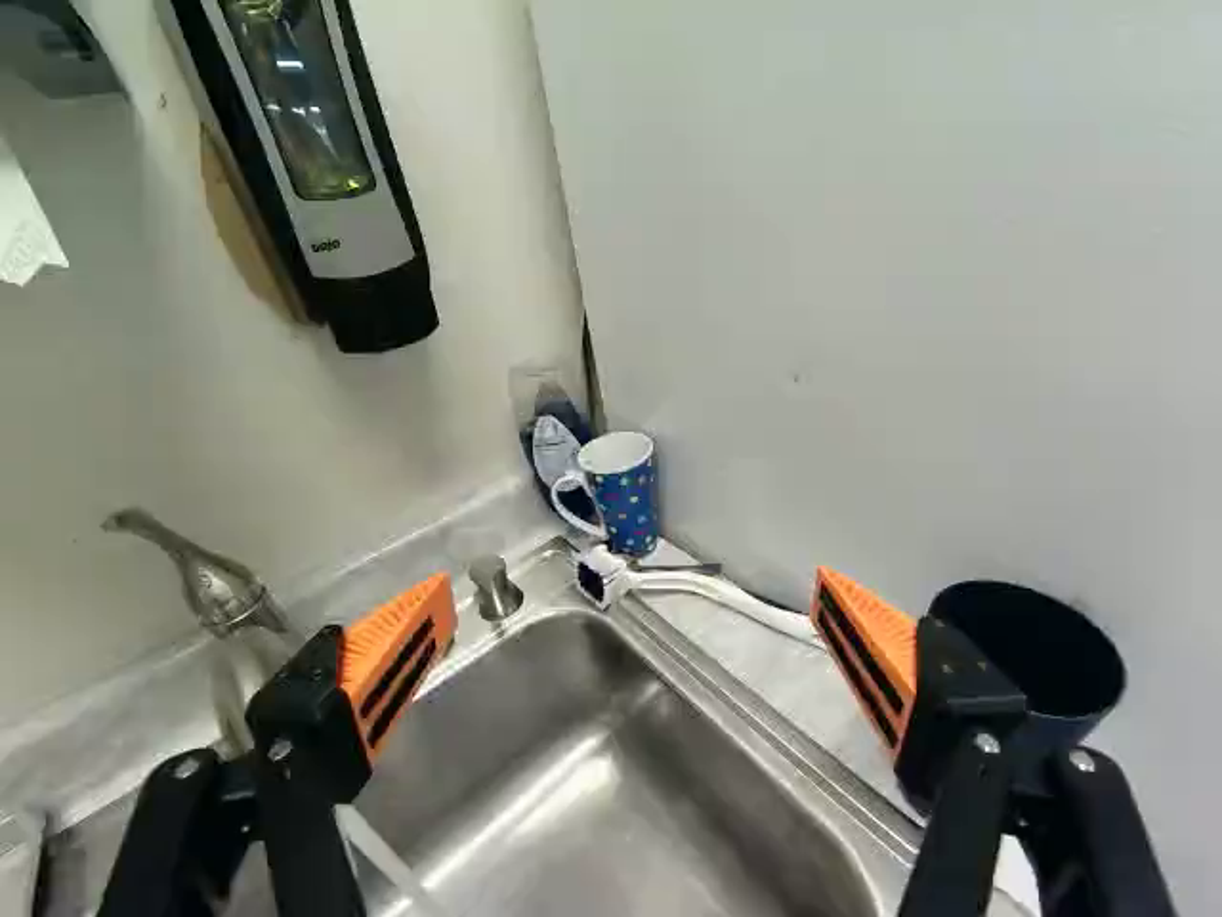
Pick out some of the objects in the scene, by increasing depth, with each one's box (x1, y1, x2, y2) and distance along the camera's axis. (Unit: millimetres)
- black cup: [928, 581, 1127, 793], 254 mm
- metal faucet: [103, 508, 302, 757], 286 mm
- soap dispenser: [155, 0, 439, 353], 291 mm
- blue patterned mug: [550, 432, 659, 556], 491 mm
- white dish brush: [577, 544, 823, 648], 494 mm
- metal faucet: [468, 556, 523, 621], 522 mm
- blue plastic bottle: [510, 367, 598, 522], 541 mm
- stainless steel sink: [48, 592, 916, 917], 564 mm

